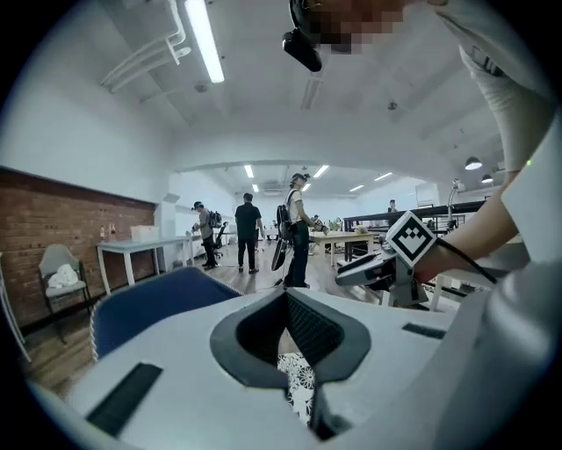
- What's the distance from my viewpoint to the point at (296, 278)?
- 164 cm.
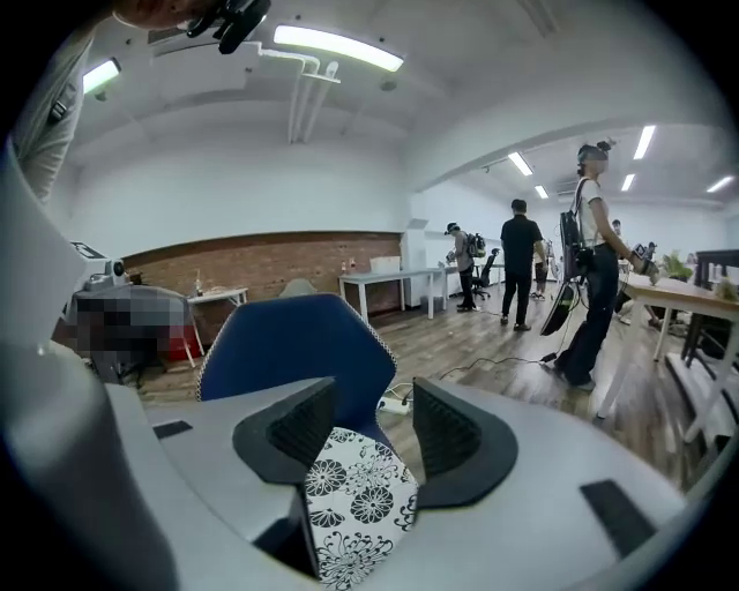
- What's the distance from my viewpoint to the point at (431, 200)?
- 323 cm.
